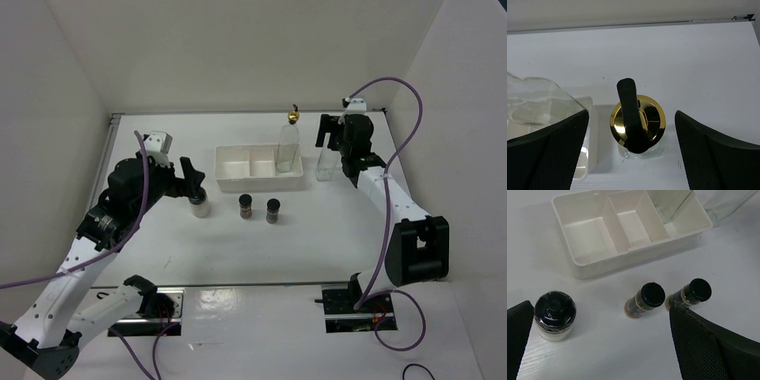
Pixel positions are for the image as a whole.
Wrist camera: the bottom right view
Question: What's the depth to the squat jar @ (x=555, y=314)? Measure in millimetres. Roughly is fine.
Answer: 305 millimeters

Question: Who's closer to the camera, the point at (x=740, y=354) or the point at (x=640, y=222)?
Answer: the point at (x=740, y=354)

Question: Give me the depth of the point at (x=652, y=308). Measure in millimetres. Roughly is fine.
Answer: 379 millimeters

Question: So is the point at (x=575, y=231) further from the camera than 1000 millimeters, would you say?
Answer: nope

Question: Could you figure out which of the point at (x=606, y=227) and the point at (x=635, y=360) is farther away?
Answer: the point at (x=606, y=227)

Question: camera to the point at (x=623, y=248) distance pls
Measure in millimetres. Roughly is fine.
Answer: 468 millimeters

